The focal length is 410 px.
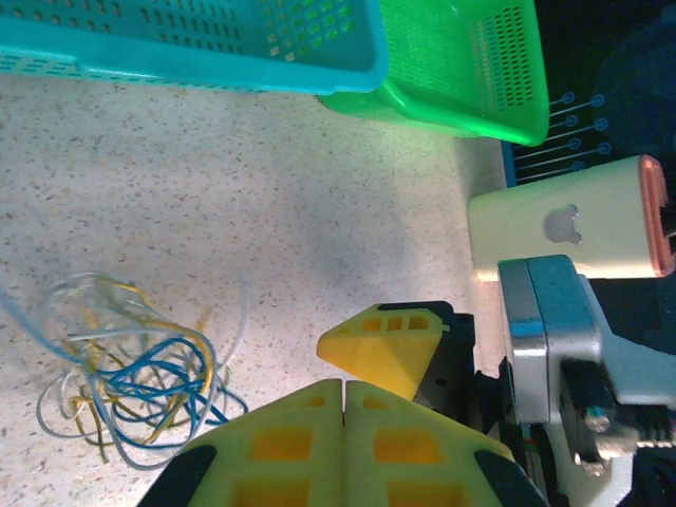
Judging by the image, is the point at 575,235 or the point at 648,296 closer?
the point at 575,235

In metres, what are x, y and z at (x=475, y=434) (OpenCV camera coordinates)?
(0.023, 0.030, 0.068)

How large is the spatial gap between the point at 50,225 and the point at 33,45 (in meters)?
0.117

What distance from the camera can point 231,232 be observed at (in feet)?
1.019

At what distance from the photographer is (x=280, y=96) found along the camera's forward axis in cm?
35.5

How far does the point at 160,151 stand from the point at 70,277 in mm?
100

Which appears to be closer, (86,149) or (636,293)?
(86,149)

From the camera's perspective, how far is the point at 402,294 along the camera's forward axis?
17.55 inches

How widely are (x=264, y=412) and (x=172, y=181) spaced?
0.243 meters

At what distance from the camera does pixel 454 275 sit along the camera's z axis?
1.710ft

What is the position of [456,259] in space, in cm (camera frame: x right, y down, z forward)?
(15.3, 0.8, 52.9)

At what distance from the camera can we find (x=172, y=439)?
0.868 ft

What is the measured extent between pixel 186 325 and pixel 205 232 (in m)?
0.067

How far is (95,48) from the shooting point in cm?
15.8

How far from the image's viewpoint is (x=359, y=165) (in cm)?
41.8

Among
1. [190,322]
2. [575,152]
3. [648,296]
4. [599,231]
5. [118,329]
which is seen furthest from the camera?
[575,152]

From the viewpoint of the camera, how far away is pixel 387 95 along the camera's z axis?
30.7 cm
